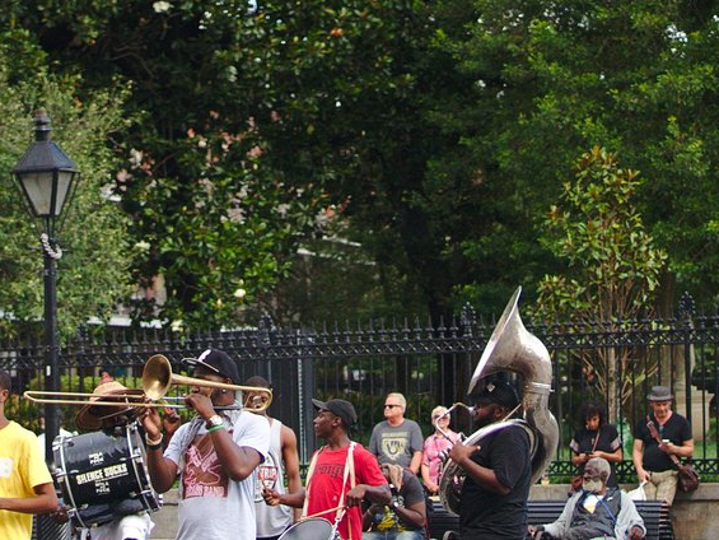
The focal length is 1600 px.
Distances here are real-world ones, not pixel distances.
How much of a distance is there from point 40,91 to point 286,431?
12.5m

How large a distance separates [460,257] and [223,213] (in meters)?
6.44

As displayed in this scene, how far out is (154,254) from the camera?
23.5 meters

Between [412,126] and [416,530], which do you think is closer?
[416,530]

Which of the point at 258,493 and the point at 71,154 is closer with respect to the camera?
the point at 258,493

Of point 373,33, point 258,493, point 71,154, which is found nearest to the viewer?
point 258,493

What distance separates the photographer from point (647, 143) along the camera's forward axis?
22.4 m

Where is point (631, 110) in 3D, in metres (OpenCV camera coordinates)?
(3.74, -2.19, 22.27)

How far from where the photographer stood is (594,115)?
74.4 ft

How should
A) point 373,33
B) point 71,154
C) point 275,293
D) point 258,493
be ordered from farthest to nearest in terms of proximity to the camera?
point 275,293
point 373,33
point 71,154
point 258,493

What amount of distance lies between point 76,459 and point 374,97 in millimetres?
16777

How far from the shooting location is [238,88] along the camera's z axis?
23.5 m

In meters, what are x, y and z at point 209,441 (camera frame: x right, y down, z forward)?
(-0.68, 0.77, 7.19)

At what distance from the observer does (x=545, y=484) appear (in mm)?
15717

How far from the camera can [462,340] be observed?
1545cm

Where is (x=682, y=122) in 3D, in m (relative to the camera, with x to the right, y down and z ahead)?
(4.48, -2.03, 22.51)

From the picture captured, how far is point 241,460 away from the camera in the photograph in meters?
7.05

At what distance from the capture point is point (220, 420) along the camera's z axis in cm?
716

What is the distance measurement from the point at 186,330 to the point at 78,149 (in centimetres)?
316

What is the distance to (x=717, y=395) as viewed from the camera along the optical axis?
1566 cm

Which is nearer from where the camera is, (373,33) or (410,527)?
(410,527)

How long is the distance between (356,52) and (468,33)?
5.79ft

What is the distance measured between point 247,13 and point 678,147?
6.37 metres
